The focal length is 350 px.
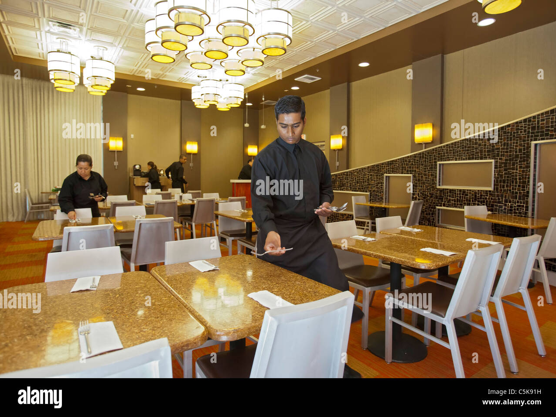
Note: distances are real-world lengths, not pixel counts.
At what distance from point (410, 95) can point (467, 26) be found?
210cm

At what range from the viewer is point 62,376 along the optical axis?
27.6 inches

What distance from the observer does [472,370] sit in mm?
2397

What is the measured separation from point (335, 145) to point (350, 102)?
120 centimetres

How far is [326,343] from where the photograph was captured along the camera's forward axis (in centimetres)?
114

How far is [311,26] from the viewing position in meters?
6.16

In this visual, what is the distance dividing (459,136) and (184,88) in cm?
722

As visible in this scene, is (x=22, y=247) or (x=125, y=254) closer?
(x=125, y=254)

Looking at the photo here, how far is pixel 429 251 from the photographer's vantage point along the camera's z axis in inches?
94.6

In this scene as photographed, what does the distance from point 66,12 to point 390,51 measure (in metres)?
5.76

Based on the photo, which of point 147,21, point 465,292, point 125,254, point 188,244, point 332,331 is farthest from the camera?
point 147,21

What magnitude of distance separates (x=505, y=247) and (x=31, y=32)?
843 centimetres

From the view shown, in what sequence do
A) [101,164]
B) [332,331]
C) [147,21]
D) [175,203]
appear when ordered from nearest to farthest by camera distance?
[332,331]
[147,21]
[175,203]
[101,164]

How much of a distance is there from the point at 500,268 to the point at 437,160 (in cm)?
208

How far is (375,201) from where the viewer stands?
23.7 feet

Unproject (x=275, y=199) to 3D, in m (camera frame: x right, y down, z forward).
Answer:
(-0.02, -0.05, 2.05)

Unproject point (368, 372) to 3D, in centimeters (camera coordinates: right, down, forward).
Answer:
(61, 111, 237)

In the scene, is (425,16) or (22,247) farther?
(22,247)

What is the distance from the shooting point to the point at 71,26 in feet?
20.6

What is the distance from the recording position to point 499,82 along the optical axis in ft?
20.0

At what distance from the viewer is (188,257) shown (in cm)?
234

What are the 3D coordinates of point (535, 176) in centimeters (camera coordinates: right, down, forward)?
(330, -40, 445)

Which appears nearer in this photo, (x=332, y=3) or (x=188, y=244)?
(x=188, y=244)
